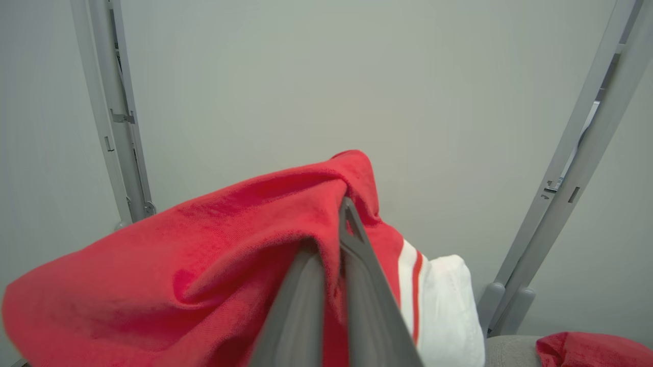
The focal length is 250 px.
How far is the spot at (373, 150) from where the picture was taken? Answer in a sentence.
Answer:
The estimated depth of the spot at (373, 150) from the camera is 54.0 centimeters.
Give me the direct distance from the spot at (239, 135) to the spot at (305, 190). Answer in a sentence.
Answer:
The spot at (239, 135) and the spot at (305, 190) sit about 54.1 centimeters from each other.
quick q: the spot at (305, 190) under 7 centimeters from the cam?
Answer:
no
